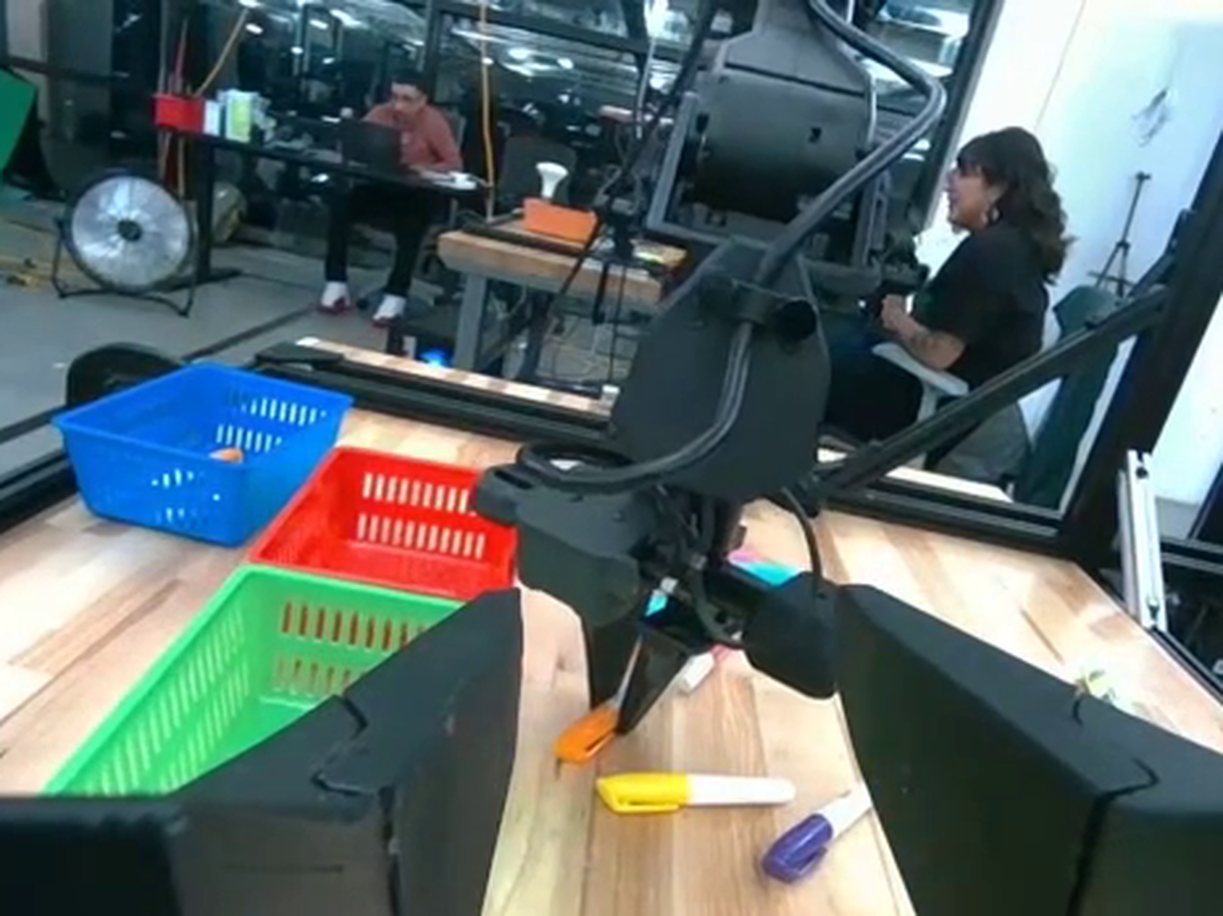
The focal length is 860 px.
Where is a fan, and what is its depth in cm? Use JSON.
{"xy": [124, 227], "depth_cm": 350.7}
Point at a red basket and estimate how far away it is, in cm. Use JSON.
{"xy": [382, 527], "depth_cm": 50.9}
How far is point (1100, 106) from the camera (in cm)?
347.2
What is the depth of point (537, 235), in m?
2.010
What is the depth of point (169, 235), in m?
3.526
